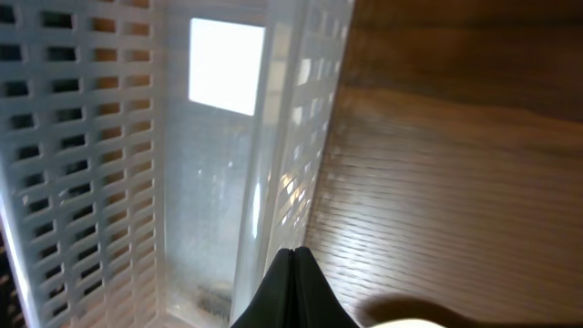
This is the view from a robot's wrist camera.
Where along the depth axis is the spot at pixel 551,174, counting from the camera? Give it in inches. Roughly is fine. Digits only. 5
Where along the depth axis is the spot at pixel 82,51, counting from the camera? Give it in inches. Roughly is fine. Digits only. 6
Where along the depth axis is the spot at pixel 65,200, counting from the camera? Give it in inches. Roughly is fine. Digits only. 6
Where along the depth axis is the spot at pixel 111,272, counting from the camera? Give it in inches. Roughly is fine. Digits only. 7
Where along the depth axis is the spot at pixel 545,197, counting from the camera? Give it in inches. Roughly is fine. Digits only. 5
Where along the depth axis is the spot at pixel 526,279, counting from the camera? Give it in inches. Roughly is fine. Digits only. 5
